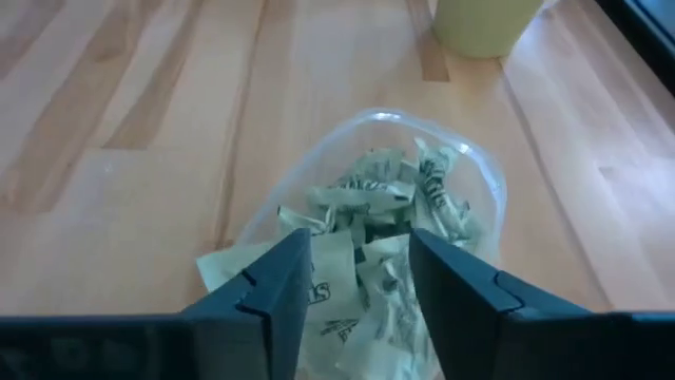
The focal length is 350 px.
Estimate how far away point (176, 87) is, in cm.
26.5
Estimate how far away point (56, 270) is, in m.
0.18
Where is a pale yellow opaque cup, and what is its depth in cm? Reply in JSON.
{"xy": [479, 25], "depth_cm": 27.6}
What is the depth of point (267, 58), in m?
0.29
